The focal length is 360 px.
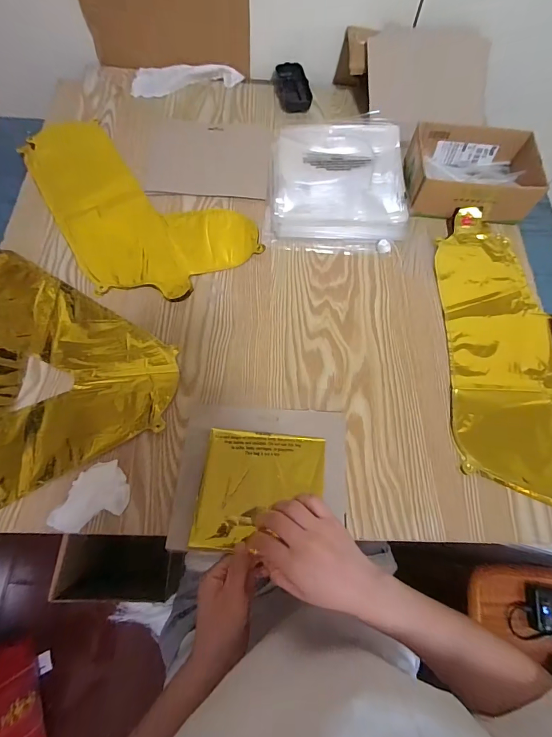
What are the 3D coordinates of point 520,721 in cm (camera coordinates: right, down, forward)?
(20.3, 29.2, 29.8)

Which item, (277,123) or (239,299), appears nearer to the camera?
(239,299)

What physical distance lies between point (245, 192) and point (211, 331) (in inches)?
10.25

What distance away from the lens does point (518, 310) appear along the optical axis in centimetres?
52.0

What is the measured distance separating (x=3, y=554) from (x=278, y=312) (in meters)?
1.16

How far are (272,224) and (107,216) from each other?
25.8cm

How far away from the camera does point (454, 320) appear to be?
0.51 m

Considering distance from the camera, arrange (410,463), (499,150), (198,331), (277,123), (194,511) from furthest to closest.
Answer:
(277,123) → (499,150) → (198,331) → (410,463) → (194,511)

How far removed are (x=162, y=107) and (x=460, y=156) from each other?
1.753ft

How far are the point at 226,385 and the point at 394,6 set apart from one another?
2.338ft

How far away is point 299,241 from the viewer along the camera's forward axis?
1.819 ft

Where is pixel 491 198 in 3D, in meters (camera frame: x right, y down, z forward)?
(0.329, -0.258, 0.547)

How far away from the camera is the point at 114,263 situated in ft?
1.73

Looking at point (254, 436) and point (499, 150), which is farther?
point (499, 150)

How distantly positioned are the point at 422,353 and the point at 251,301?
0.25 meters

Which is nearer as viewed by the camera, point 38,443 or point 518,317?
point 38,443

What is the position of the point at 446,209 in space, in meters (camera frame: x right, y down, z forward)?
(0.268, -0.250, 0.565)

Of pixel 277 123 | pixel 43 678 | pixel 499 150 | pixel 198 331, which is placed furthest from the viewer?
pixel 43 678

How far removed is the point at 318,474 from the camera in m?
0.42

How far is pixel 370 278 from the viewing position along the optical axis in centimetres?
53.8

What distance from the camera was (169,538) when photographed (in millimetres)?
390

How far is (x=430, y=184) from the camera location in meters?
0.54

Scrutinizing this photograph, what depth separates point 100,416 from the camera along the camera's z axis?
444 mm
